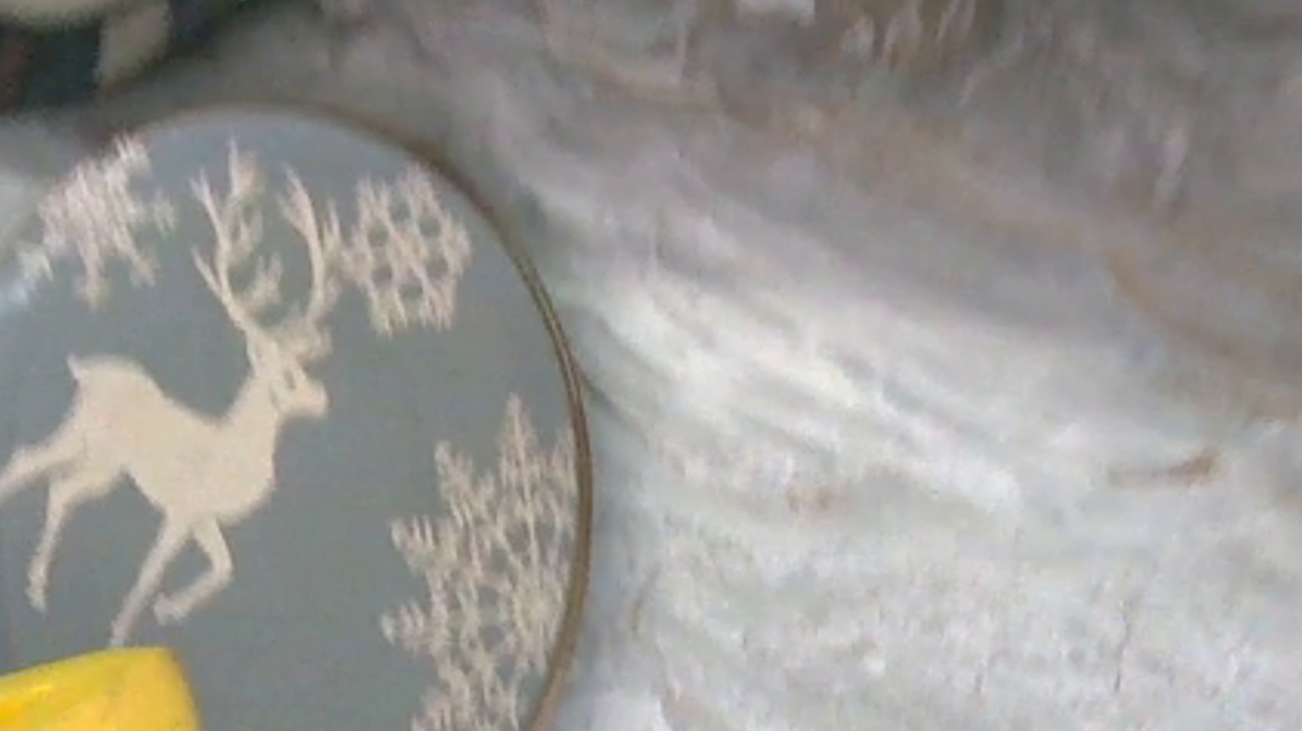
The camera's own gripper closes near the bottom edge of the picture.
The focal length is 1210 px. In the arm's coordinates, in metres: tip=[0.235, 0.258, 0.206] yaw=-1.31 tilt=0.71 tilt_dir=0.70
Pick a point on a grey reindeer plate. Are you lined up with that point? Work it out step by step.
Grey reindeer plate: pixel (260, 430)
Where the gripper would land if lowered straight down: (1073, 549)
Offset right in the picture ≈ -0.212 m
Offset up in the picture ≈ 0.033 m
Picture right, in the arm's axes = (cos(yaw), sin(yaw)) = (cos(-1.31), sin(-1.31)) = (0.258, -0.966)
Picture up, in the arm's axes = (-sin(yaw), cos(yaw)) = (0.966, 0.258)
Move = offset right × picture right + offset up × picture up = -0.212 × (0.258, -0.966) + 0.033 × (0.966, 0.258) = (-0.023, 0.213) m
New position = tip + move = (0.235, 0.258) + (-0.023, 0.213) = (0.212, 0.471) m
Length of the move = √((-0.023)² + 0.213²) = 0.214 m
Lined up (within 0.02 m)? 0.214 ≥ 0.02, so no
